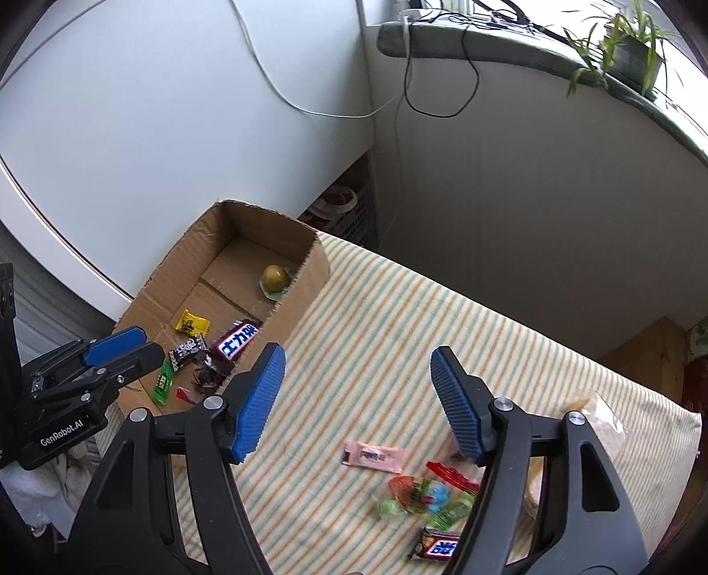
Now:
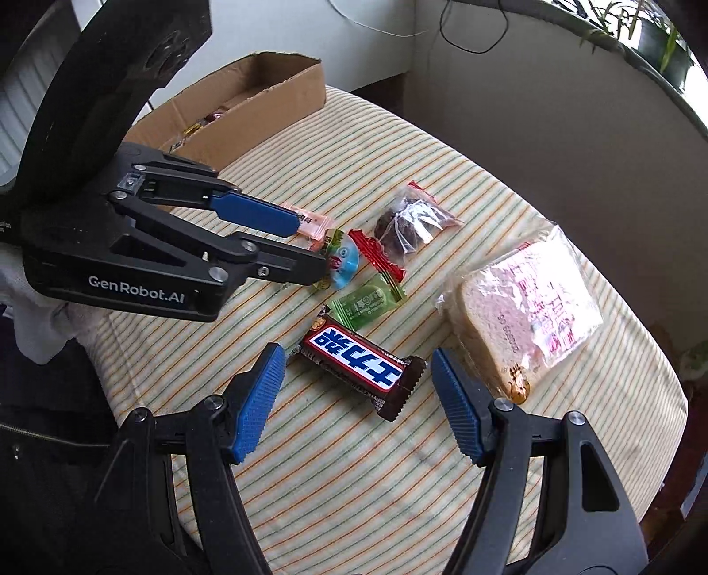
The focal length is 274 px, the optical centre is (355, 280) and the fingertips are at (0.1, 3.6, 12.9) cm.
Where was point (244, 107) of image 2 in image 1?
[264, 333]
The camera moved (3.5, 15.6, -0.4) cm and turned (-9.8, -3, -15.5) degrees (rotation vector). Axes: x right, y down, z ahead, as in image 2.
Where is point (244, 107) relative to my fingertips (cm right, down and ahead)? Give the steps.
Same point in image 1: (264, 333)
Lens distortion: too large to triangulate
Depth ~ 20.3 cm
Right of the camera ~ -10.4 cm
Down from the camera ~ -16.2 cm
Offset = (right, down, depth) - fingertips = (-10.4, -16.2, 20.3) - (0.1, 3.6, 12.9) = (-10.5, -19.8, 7.4) cm
Between the fingers? no
